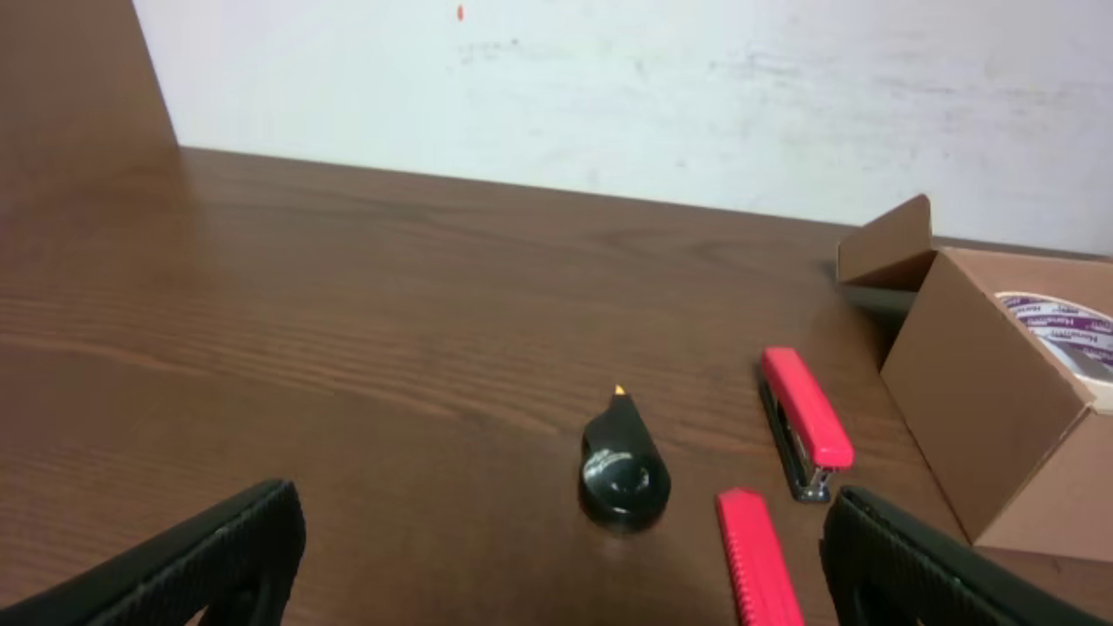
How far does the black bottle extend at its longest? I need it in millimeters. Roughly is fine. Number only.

61

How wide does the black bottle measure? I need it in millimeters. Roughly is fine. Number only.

42

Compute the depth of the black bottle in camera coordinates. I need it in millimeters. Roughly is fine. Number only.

279

